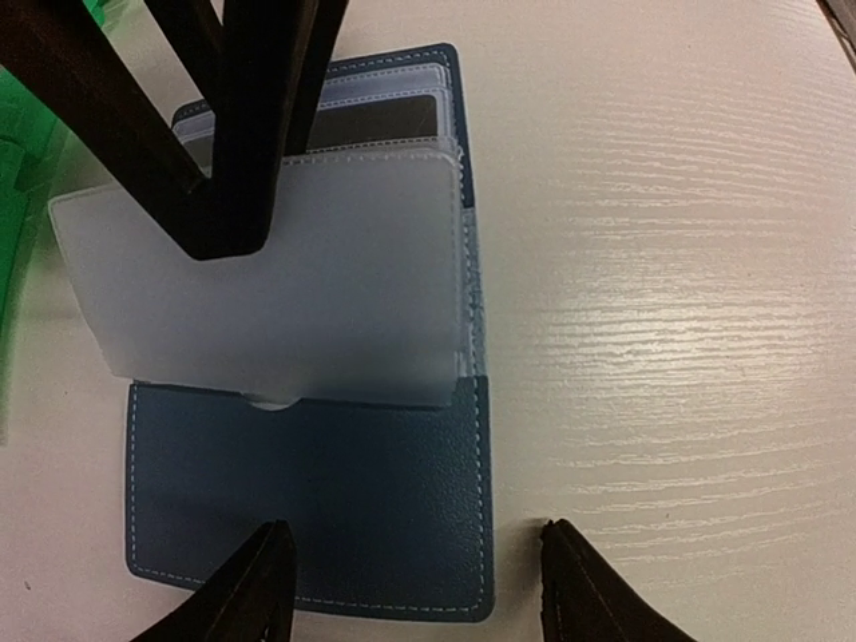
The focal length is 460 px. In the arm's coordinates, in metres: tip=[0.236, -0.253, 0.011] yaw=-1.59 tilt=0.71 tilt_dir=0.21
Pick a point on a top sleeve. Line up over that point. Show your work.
Top sleeve: pixel (266, 286)
Going straight down, the gripper lands at: (415, 546)
Gap right in the image ≈ -0.024 m
Gap up in the image ≈ 0.055 m
Image right, in the arm's axes = (cos(yaw), sin(yaw)) = (cos(-1.59), sin(-1.59)) = (-0.019, -1.000)
Image up, in the arm's axes = (-sin(yaw), cos(yaw)) = (1.000, -0.019)
Move = gap right * image right + gap up * image up = -0.024 * (-0.019, -1.000) + 0.055 * (1.000, -0.019) = (0.055, 0.023) m
New position = tip + move = (0.236, -0.253) + (0.055, 0.023) = (0.291, -0.230) m
Length of the move = sqrt(0.055^2 + 0.023^2) = 0.060 m
Already lined up (within 0.02 m)? 0.060 >= 0.02, so no
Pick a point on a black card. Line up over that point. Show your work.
Black card: pixel (383, 121)
Going straight down, the gripper lands at: (415, 546)
Gap right in the image ≈ -0.009 m
Gap up in the image ≈ 0.113 m
Image right, in the arm's axes = (cos(yaw), sin(yaw)) = (cos(-1.59), sin(-1.59)) = (-0.019, -1.000)
Image up, in the arm's axes = (-sin(yaw), cos(yaw)) = (1.000, -0.019)
Move = gap right * image right + gap up * image up = -0.009 * (-0.019, -1.000) + 0.113 * (1.000, -0.019) = (0.113, 0.007) m
New position = tip + move = (0.236, -0.253) + (0.113, 0.007) = (0.349, -0.246) m
Length of the move = sqrt(0.113^2 + 0.007^2) = 0.113 m
Already lined up (within 0.02 m)? 0.113 >= 0.02, so no
